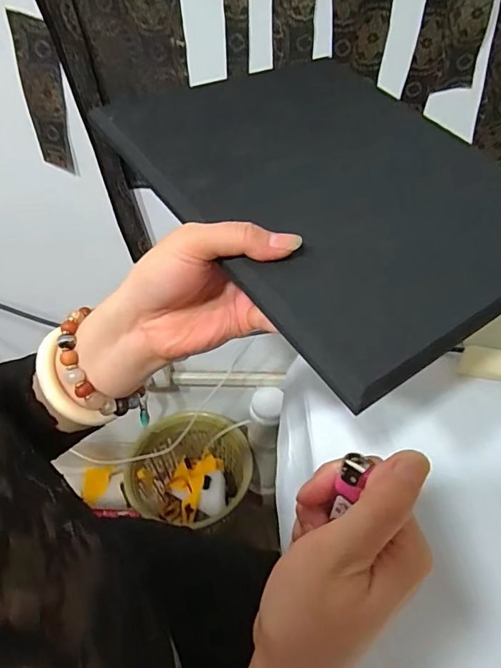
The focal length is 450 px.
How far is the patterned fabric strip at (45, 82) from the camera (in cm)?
54.3
